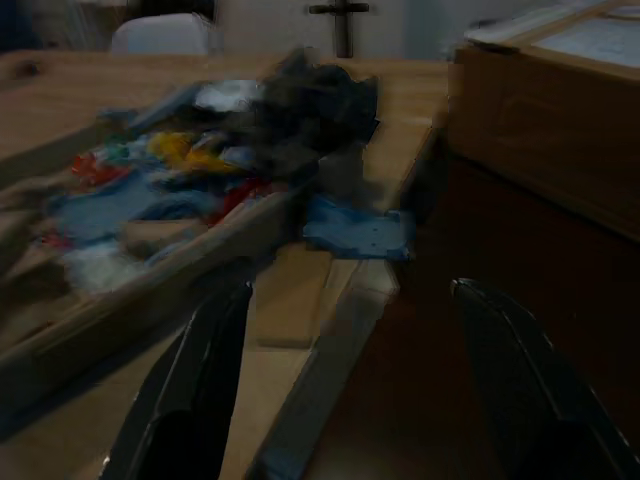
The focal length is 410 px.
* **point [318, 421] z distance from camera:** 8.2 inches.
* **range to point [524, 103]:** 13.3 inches.
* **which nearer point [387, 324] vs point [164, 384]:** Point [164, 384].
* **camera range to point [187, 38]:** 40.0 inches.
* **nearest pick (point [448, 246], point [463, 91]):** Point [448, 246].
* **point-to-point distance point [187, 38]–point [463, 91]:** 33.9 inches.
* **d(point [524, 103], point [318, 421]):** 11.7 inches.
